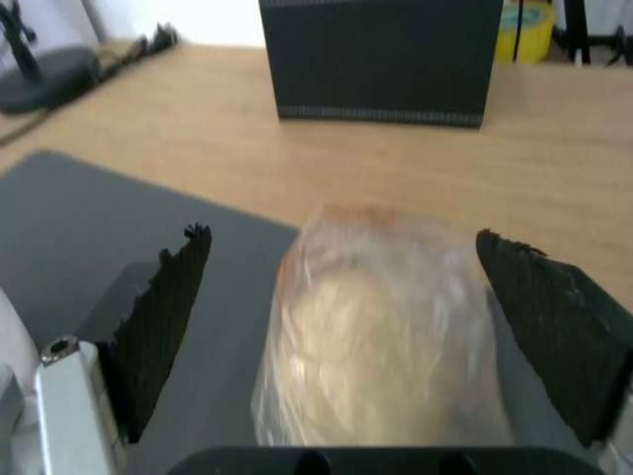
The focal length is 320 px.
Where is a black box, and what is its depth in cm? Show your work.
Location: (368, 60)
Opposite edges: (270, 63), (491, 63)
Apparent size = 491 - 270 = 221 px
True size ≈ 19.6 cm
Depth = focal length × true size / apparent size = 320 × 19.6 / 221 = 28.4 cm
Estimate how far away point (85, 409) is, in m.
0.060
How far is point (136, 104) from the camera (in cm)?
42.6
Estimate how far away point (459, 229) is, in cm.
22.0
